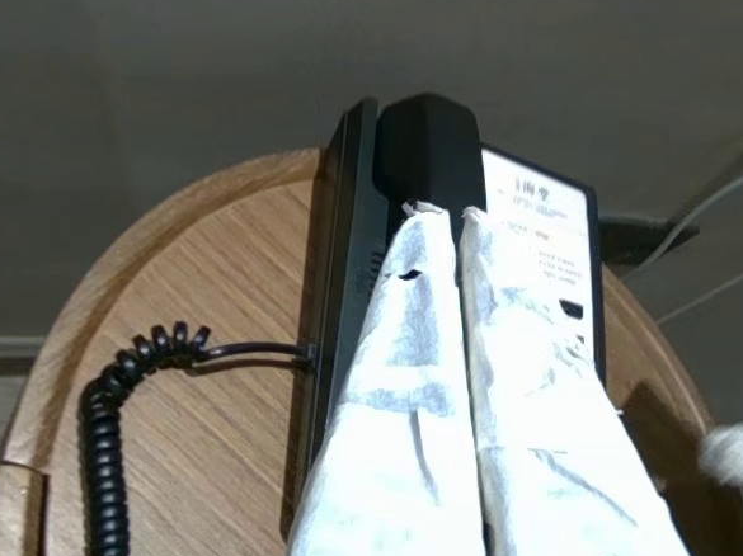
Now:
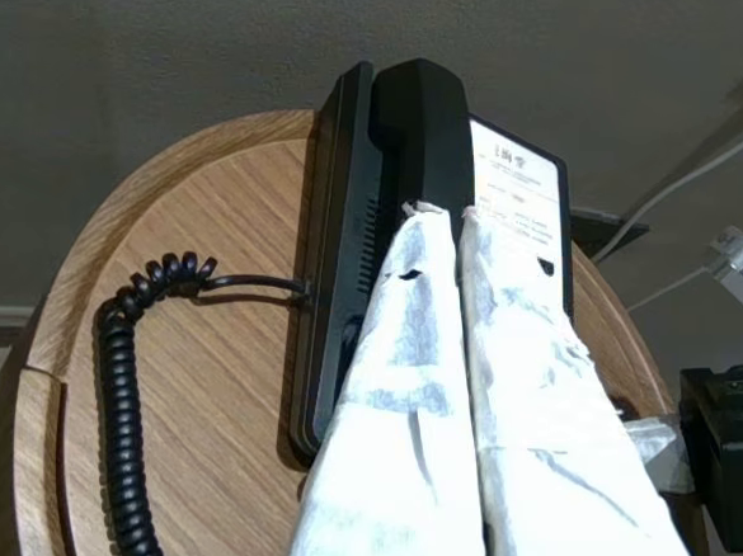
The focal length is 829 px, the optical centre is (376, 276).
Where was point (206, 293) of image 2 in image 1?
[201, 364]
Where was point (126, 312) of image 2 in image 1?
[112, 394]
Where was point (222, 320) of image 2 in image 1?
[220, 390]
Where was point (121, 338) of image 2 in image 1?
[105, 423]
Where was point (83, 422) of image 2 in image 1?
[67, 515]
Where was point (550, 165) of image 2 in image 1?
[578, 194]
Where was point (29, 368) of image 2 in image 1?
[7, 463]
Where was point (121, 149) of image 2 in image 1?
[135, 184]
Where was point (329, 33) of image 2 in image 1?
[340, 58]
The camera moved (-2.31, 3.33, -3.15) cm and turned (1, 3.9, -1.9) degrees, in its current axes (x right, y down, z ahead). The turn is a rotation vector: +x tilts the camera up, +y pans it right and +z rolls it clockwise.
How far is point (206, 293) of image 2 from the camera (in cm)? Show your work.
Same point in image 1: (201, 364)
Lens distortion: small
Corrected for the turn = (201, 364) rotated by (-1, -3.9, 1.9) degrees = (138, 373)
Parallax in y = 373 - 293 = 80 px
Pixels from centre = 373 - 276 = 97 px
Depth = (focal length * move down - pixels from centre * move ahead) / parallax = (829 * 3.33 - 97 * (-3.15)) / 80 = (2760.57 - (-305.55)) / 80 = 3066.12 / 80 = 38.3 cm
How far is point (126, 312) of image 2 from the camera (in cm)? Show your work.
Same point in image 1: (112, 394)
Lens distortion: small
Corrected for the turn = (112, 394) rotated by (-1, -3.9, 1.9) degrees = (43, 402)
Parallax in y = 402 - 312 = 90 px
Pixels from centre = 402 - 276 = 126 px
Depth = (focal length * move down - pixels from centre * move ahead) / parallax = (829 * 3.33 - 126 * (-3.15)) / 90 = (2760.57 - (-396.9)) / 90 = 3157.47 / 90 = 35.1 cm
